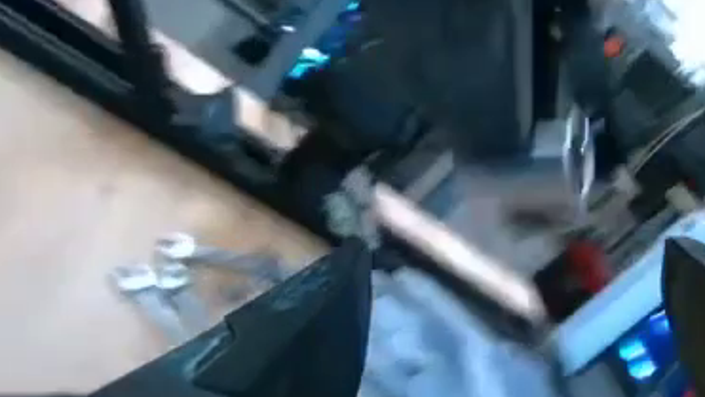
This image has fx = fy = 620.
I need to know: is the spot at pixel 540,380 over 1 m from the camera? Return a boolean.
False
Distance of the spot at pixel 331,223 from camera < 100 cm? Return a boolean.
True
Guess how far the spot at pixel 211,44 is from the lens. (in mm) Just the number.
2562
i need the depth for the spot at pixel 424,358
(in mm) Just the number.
493
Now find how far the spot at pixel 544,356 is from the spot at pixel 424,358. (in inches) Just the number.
10
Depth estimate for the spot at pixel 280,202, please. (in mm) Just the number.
555
